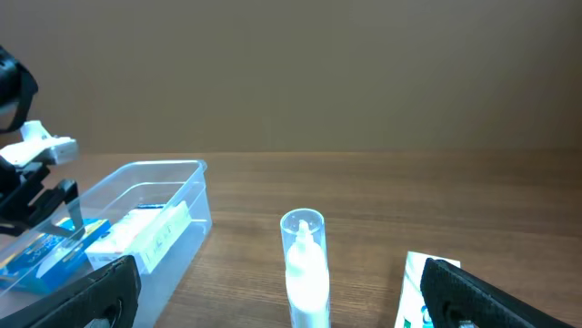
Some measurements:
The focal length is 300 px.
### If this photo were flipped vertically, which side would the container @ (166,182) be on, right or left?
Left

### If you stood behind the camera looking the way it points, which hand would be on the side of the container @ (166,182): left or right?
Left

